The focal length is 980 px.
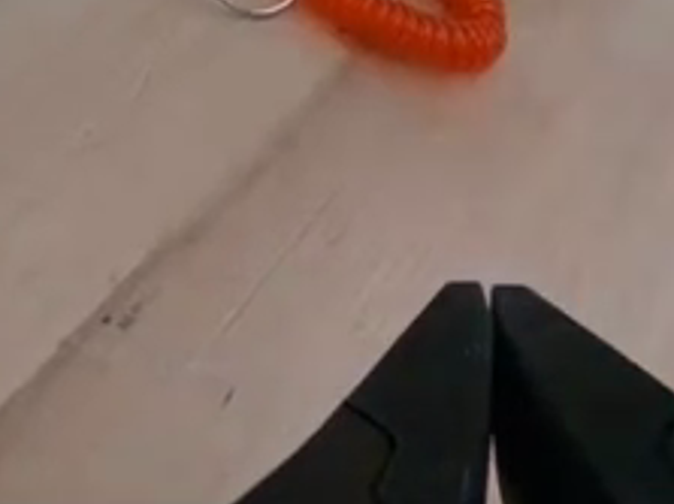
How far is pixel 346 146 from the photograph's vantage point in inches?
7.43

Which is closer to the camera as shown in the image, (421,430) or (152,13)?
(421,430)

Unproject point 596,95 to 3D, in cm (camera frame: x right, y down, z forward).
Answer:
(6.1, -3.7, 22.4)

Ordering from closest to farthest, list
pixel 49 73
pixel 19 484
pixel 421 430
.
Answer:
pixel 421 430 < pixel 19 484 < pixel 49 73

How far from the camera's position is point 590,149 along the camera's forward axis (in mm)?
213

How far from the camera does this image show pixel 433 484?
64 mm

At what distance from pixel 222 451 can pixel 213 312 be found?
2.3 cm

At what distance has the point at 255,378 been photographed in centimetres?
15.7

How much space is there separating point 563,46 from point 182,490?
0.462 feet

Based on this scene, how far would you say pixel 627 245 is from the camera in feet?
0.66

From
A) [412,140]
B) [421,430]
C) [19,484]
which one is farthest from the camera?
[412,140]

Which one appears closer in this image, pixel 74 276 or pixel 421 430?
pixel 421 430

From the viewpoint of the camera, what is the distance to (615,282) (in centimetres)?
19.4

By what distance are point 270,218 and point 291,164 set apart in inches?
0.54

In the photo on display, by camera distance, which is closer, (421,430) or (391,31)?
(421,430)

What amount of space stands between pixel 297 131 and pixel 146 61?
3.1 centimetres

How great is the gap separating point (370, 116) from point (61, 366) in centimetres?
8.0

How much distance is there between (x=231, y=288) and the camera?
164mm

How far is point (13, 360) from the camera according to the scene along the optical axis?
0.15m

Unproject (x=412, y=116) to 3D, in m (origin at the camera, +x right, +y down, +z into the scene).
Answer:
(0.016, -0.028, 0.199)

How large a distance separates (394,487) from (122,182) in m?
0.11

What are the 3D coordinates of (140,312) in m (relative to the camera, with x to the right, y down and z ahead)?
(-0.030, 0.009, 0.156)

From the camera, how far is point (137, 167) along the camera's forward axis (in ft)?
0.56
